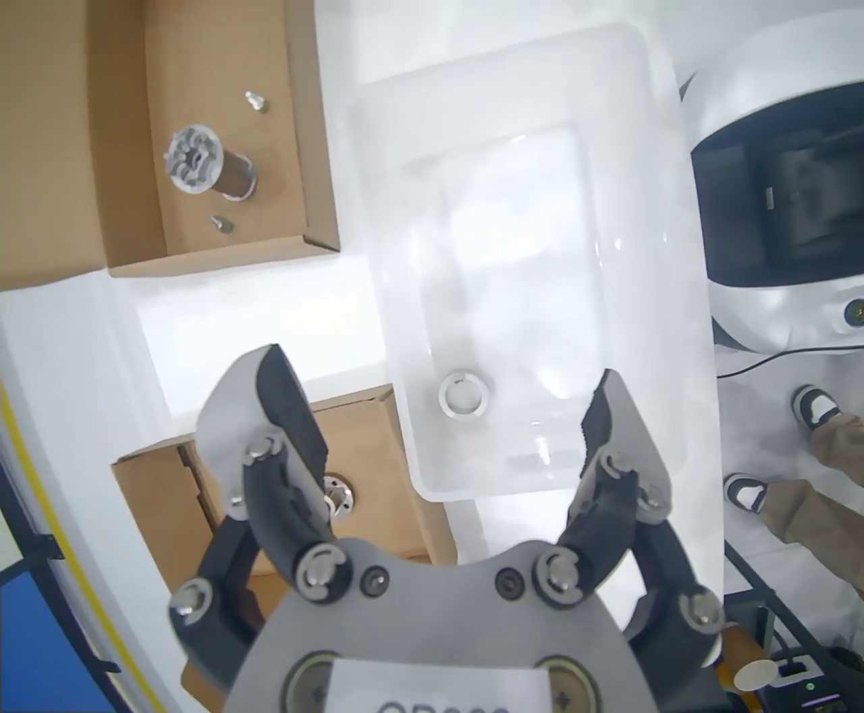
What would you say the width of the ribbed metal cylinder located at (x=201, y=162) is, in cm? 5.0
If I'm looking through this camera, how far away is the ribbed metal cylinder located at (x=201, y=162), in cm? 26.5
